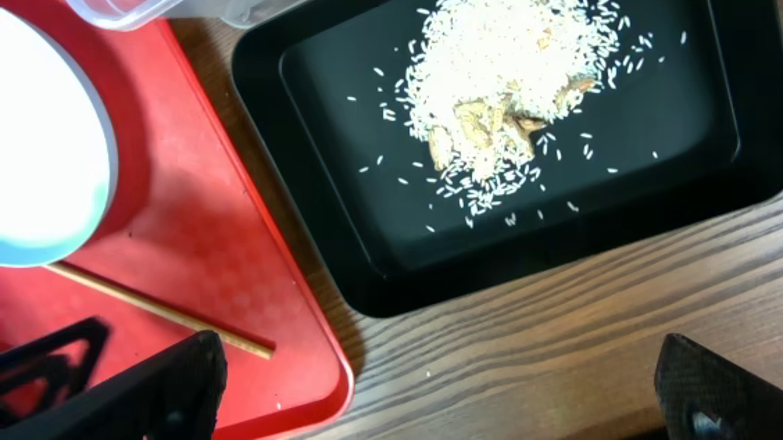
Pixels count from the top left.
How far ahead of the fingertips is the white plate at x=57, y=135, measured along the gripper's pointing direction (mm)?
About 216 millimetres
Should the TCP slide left or right to align with the white plate at x=57, y=135?
Left
